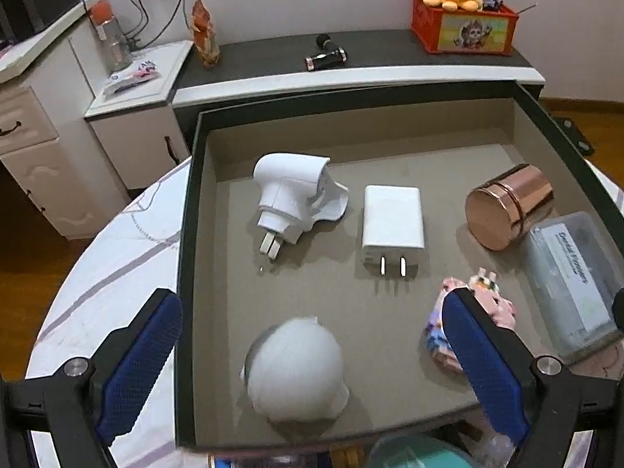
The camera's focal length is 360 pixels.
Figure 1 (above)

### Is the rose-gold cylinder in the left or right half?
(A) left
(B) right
B

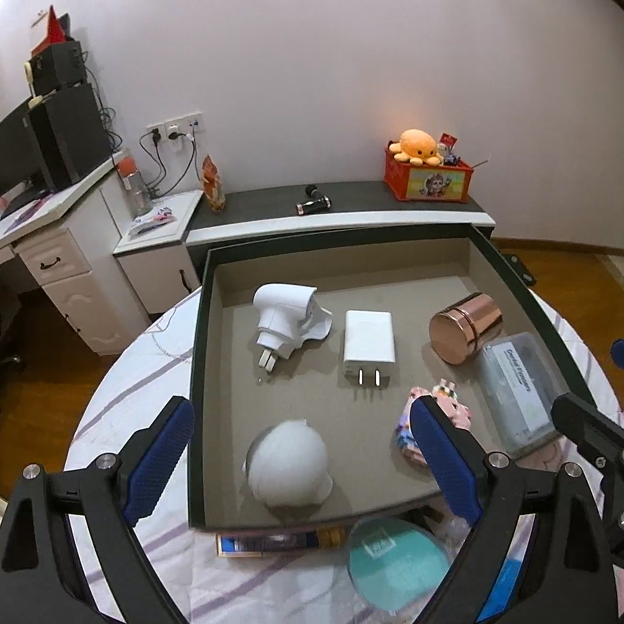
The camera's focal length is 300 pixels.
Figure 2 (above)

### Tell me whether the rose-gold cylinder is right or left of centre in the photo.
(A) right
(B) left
A

